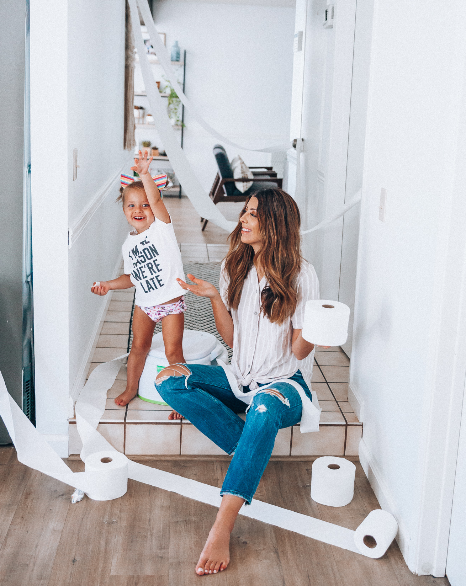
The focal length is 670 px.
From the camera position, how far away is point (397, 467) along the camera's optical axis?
196cm

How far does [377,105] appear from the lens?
2.21 metres

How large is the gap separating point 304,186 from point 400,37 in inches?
81.9

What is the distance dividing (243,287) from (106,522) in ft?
2.78

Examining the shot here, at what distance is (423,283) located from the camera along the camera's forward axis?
5.74ft

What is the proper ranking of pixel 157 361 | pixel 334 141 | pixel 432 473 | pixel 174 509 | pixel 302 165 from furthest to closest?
pixel 302 165 → pixel 334 141 → pixel 157 361 → pixel 174 509 → pixel 432 473

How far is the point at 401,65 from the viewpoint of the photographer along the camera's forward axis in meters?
1.98

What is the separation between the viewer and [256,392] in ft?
7.07

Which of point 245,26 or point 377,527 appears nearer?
point 377,527

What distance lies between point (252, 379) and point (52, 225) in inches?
32.6

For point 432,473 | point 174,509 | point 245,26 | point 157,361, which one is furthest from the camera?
point 245,26

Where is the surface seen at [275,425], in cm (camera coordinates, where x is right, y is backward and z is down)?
(13, -198, 39)

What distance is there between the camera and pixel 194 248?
560 cm

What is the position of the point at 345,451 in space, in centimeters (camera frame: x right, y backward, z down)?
(41, -239, 57)

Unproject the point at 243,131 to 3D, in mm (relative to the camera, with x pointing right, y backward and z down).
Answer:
(140, -8894, -2133)

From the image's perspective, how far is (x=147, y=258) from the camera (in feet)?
7.66

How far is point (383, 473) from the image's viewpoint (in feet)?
6.93

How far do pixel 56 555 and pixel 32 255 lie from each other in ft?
3.12

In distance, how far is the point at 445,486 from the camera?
5.63 feet

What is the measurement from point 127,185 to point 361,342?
990mm

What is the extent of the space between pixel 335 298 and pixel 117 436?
56.9 inches

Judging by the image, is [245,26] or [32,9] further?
[245,26]

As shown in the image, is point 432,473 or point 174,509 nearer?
point 432,473
